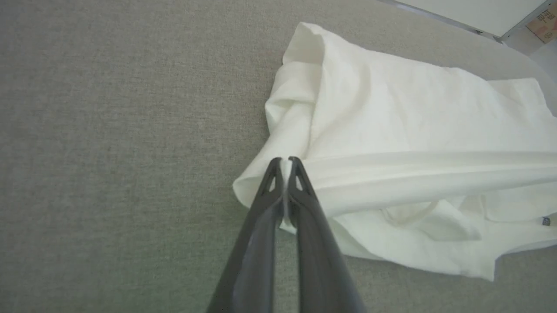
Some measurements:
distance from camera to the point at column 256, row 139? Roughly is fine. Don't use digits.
Six inches
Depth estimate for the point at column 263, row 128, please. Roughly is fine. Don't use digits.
Six inches
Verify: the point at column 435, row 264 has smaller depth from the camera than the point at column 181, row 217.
No
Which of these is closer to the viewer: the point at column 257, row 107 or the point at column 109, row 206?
The point at column 109, row 206
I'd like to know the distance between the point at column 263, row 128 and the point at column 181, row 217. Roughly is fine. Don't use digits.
Three inches
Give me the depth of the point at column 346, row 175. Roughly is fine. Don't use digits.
Five inches
